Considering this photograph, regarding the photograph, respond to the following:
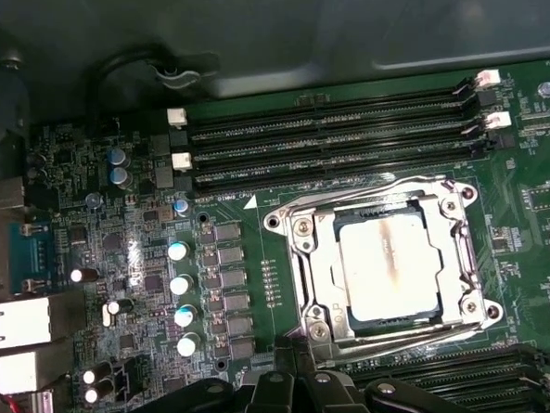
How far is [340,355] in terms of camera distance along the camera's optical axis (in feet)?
0.531

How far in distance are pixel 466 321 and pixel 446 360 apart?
0.020 m

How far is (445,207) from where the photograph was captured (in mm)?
168

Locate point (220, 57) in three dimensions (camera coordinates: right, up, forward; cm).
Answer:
(-2.3, 6.3, 15.4)

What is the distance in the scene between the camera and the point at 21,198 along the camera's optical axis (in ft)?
0.475

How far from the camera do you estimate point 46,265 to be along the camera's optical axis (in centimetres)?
16.2

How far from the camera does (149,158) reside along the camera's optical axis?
17.4 centimetres

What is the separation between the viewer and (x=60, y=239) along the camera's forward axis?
0.168 meters

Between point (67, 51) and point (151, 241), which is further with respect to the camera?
point (151, 241)

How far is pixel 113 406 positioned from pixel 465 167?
195 millimetres

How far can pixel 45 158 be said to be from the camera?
173 mm

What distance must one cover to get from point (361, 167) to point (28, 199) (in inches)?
5.75

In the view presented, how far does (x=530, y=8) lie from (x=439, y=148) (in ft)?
0.209

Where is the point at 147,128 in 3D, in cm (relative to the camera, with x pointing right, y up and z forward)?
(-6.2, 3.8, 17.6)

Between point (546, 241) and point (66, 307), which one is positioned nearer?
point (66, 307)

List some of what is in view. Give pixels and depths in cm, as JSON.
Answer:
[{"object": "motherboard", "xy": [112, 214], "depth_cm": 17.0}, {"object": "cpu cover", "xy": [385, 202], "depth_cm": 17.0}]

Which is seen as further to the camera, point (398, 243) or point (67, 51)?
point (398, 243)

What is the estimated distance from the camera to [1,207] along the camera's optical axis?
14.4 centimetres
